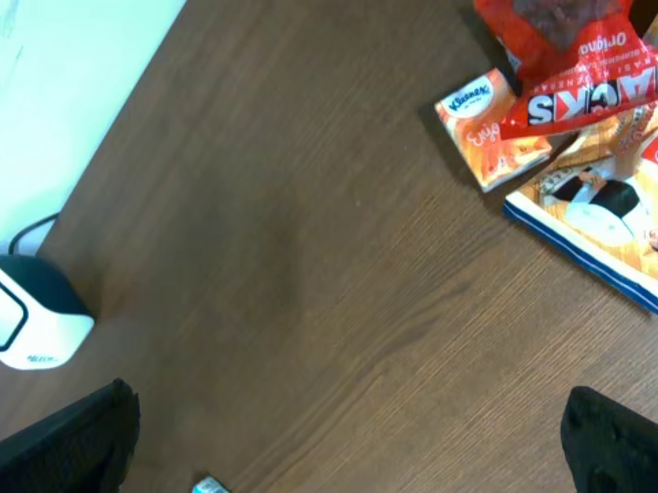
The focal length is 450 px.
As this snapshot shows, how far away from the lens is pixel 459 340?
0.342m

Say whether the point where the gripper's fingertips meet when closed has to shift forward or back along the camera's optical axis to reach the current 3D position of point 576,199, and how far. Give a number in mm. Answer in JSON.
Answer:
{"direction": "forward", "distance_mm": 181}

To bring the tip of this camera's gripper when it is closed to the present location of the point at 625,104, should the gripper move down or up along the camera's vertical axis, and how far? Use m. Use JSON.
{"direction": "up", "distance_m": 0.117}

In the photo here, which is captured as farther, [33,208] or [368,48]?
[33,208]

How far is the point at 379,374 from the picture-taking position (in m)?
0.370

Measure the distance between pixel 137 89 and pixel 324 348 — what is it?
1.198 feet

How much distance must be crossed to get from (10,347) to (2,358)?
21 millimetres

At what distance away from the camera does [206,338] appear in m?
0.453

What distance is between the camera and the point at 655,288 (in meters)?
0.258

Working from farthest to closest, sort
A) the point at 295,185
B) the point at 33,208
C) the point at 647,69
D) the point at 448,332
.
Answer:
the point at 33,208, the point at 295,185, the point at 448,332, the point at 647,69

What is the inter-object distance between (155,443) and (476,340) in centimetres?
35.4

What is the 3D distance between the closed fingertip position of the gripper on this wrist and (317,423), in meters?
0.322

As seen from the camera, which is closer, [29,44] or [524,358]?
[524,358]

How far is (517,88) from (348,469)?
0.339 m

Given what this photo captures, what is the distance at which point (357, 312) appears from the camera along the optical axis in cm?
38.1

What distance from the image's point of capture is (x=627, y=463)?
0.236ft

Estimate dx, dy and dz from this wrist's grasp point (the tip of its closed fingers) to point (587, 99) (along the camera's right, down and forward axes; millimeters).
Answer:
(150, -123, 162)

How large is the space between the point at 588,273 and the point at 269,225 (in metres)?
0.271

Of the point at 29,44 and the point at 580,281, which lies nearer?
the point at 580,281

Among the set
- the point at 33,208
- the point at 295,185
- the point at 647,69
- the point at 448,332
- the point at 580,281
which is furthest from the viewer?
the point at 33,208

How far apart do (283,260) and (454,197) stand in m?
0.165

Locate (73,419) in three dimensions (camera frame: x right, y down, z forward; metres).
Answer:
(-0.043, 0.029, 0.076)

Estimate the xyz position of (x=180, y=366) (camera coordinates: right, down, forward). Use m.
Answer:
(-0.153, 0.124, 0.466)

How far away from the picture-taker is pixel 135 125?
1.685 ft

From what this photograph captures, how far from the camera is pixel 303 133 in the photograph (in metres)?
0.414

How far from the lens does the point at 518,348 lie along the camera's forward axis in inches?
12.70

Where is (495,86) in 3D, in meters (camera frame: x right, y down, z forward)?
(0.120, -0.115, 0.314)
